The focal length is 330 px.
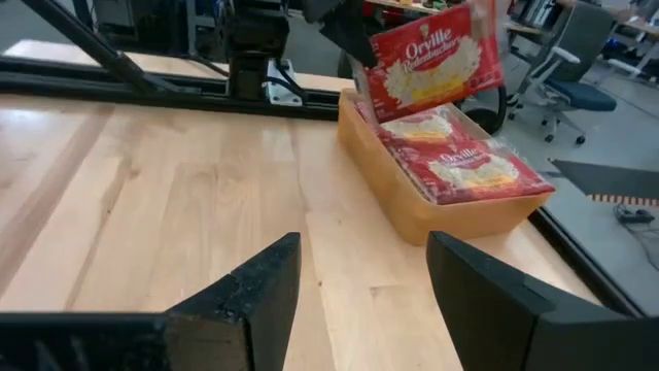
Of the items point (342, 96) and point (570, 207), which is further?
point (570, 207)

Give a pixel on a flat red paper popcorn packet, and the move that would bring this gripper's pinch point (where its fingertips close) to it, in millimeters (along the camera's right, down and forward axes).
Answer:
[432,59], offset (101, -159, 254)

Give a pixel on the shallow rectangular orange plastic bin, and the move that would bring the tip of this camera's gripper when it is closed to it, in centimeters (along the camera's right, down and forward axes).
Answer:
(413, 210), offset (7.1, 0.5, 22.0)

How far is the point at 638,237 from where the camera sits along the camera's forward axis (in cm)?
194.3

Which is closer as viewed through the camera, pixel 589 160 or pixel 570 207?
pixel 570 207

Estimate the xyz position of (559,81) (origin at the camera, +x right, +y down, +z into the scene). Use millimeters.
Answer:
(1919, -882, 2757)

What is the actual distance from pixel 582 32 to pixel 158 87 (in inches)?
131.94

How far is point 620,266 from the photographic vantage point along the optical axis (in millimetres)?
1701

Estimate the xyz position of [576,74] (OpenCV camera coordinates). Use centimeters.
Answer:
(207.2, -94.9, 277.6)

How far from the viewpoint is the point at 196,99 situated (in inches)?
18.33

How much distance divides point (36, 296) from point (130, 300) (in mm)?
62

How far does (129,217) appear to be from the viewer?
0.31 m

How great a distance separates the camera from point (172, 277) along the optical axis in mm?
269

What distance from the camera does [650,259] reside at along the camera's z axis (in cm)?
180.8

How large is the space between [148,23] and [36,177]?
8.102ft

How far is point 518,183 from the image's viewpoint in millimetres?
361

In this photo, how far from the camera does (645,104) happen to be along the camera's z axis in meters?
4.22

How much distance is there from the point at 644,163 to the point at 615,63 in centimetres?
281.5

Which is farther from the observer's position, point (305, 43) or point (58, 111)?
point (305, 43)
